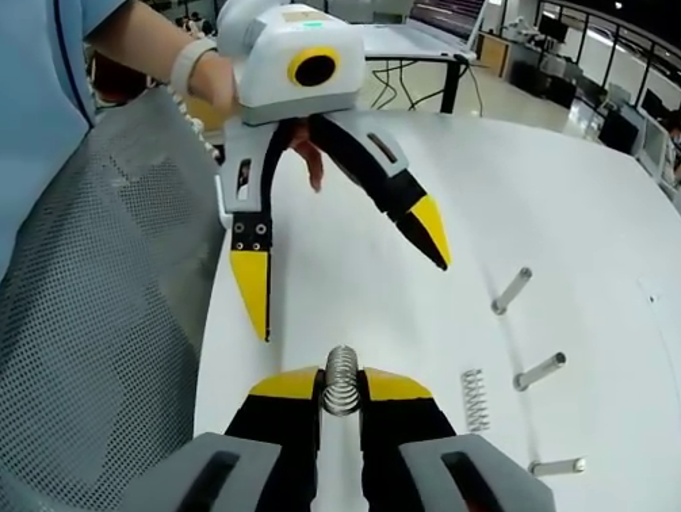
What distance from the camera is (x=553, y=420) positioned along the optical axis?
0.549ft

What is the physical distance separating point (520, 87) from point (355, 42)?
4.83 meters

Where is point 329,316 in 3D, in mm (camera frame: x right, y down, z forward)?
(-9, 51, 240)

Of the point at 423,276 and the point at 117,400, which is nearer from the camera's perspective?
the point at 117,400

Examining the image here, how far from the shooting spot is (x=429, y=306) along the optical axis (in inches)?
9.67

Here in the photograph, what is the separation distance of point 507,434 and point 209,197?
38.3 cm

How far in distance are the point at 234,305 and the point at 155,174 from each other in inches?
6.19

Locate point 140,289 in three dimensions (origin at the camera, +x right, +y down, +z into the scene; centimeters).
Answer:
(-17.4, 3.1, 20.5)

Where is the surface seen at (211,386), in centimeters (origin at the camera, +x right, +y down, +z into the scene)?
(-10.2, 10.5, 19.6)

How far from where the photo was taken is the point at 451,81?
0.58 m

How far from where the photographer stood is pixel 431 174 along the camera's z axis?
37.4 centimetres

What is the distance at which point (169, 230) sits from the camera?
0.25m

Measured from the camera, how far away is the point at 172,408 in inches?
7.54

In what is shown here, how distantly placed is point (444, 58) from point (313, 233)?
0.38 meters

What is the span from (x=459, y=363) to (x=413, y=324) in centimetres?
5.3

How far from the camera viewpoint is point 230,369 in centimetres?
20.7

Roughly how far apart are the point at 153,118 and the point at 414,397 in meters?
0.33

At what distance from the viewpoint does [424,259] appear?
0.916 feet

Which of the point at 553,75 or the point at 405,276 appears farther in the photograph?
the point at 553,75

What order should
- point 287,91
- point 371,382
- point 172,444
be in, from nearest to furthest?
1. point 371,382
2. point 287,91
3. point 172,444

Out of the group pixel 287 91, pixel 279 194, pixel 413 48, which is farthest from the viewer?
pixel 413 48

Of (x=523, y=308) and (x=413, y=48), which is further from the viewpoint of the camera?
(x=413, y=48)

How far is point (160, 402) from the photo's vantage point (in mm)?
183
